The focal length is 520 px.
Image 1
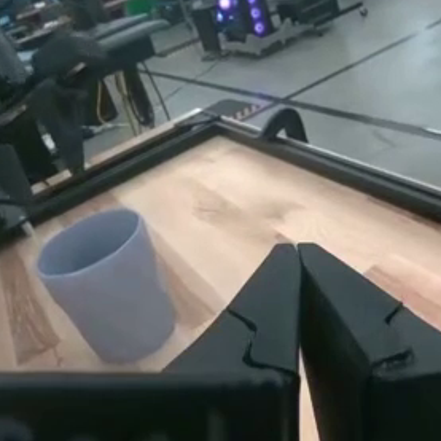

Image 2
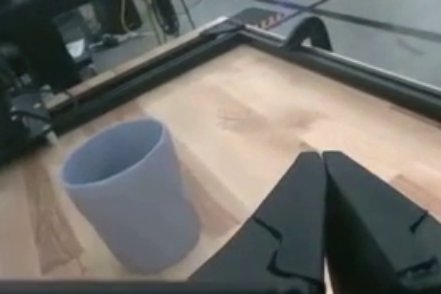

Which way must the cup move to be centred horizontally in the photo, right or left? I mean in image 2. right
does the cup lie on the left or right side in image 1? left
